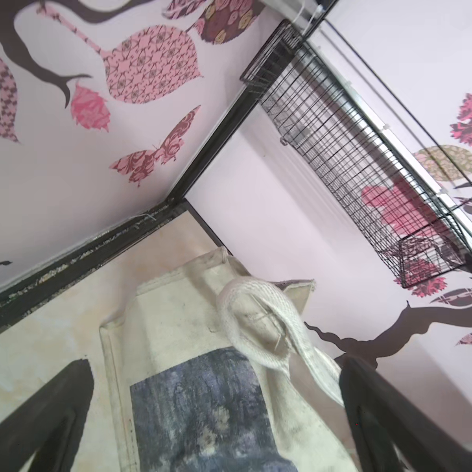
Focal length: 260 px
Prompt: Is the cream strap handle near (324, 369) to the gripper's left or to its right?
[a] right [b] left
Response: [a] right

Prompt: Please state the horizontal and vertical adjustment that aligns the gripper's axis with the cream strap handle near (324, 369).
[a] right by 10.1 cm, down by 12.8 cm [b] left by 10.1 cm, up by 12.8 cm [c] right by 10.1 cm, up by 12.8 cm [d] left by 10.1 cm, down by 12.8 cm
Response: [a] right by 10.1 cm, down by 12.8 cm

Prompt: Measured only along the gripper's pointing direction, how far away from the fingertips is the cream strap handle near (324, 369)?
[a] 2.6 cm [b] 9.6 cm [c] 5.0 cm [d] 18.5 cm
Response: [b] 9.6 cm

